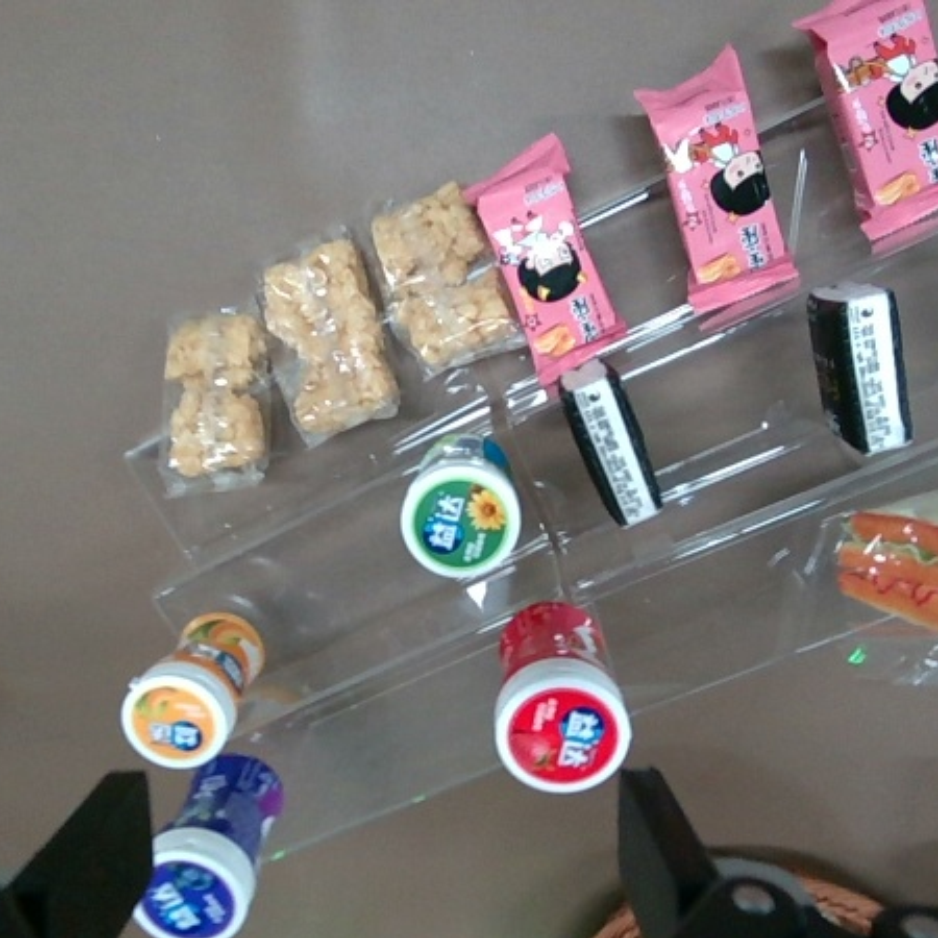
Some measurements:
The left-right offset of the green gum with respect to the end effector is 1.7 centimeters to the right.
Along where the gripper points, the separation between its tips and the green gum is 21.9 centimeters.
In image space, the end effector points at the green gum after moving up.
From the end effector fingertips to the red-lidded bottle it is 18.2 centimeters.
